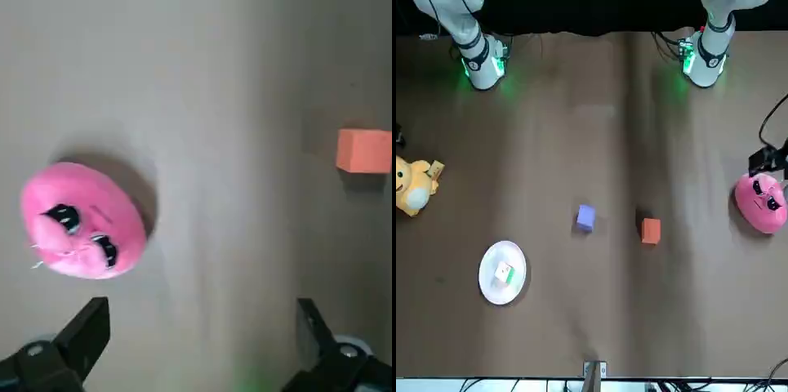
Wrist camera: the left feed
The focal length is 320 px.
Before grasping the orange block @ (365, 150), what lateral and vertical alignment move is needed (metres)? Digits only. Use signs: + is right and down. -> [+0.216, -0.084]
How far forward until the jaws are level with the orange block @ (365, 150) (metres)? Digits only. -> 0.326
